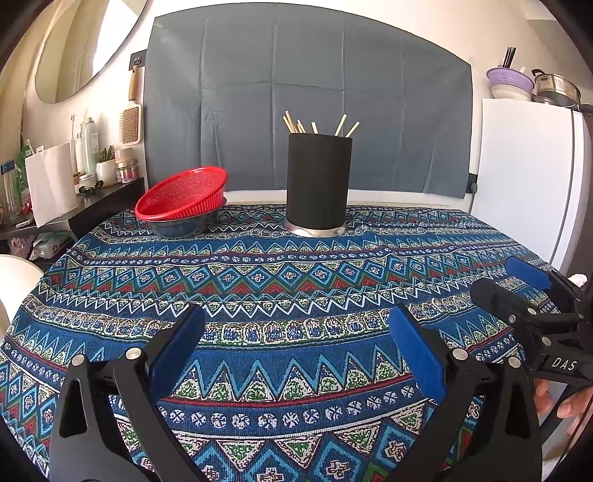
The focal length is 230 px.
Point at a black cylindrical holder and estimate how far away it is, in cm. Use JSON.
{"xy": [319, 182], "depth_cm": 34.5}
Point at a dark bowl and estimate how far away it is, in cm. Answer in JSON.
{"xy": [185, 224], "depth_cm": 32.3}
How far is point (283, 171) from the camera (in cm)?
62.1
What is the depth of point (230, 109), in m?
0.521
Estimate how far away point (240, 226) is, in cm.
40.3
